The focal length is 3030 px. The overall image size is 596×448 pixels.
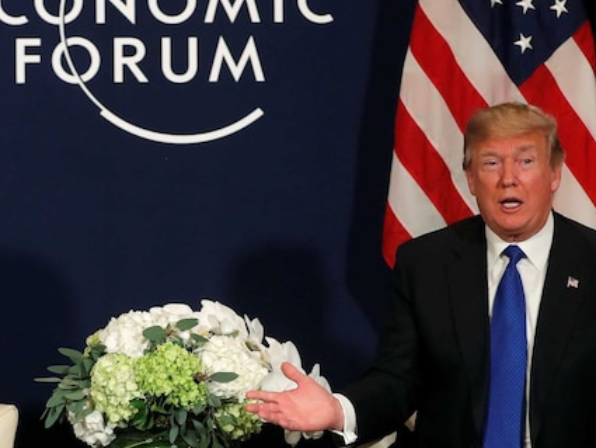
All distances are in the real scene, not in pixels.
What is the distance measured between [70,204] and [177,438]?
2849mm

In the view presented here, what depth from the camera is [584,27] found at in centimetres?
938

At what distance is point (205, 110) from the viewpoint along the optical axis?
9825 millimetres

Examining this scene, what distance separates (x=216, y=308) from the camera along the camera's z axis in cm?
740

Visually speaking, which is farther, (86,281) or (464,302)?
(86,281)

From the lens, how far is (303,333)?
9.97 metres

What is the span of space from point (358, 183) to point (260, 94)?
0.44 meters

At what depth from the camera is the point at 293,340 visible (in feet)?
32.7

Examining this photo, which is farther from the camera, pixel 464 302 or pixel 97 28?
pixel 97 28

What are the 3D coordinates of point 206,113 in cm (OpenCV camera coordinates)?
(-30, -36, 983)

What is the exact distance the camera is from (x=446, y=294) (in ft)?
25.0

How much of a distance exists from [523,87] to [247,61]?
38.1 inches

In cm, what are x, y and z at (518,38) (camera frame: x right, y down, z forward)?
(68, -57, 939)

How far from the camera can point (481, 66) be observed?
9.34 metres

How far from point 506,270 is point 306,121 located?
2.44 m

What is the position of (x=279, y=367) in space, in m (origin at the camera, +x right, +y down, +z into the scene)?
(-0.04, 0.35, 7.34)

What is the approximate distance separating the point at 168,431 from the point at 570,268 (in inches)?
44.9

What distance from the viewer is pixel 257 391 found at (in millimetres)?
7026

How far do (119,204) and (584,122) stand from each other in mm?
1564

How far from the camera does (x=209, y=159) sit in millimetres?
9848
